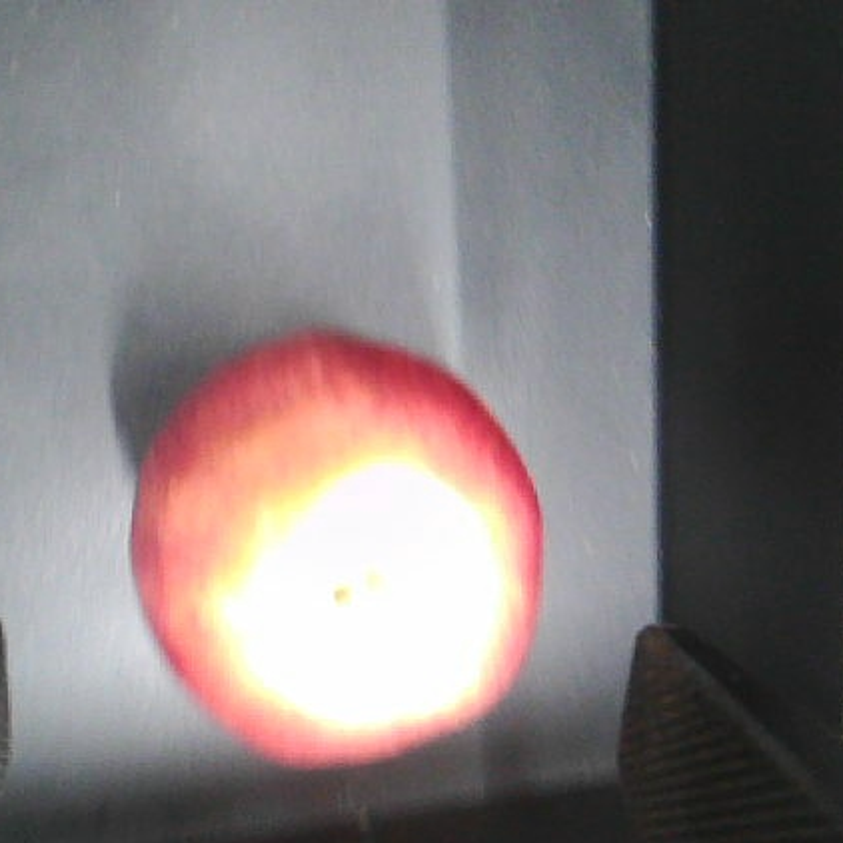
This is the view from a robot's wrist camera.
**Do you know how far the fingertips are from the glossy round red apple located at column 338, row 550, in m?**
That's about 0.041 m.

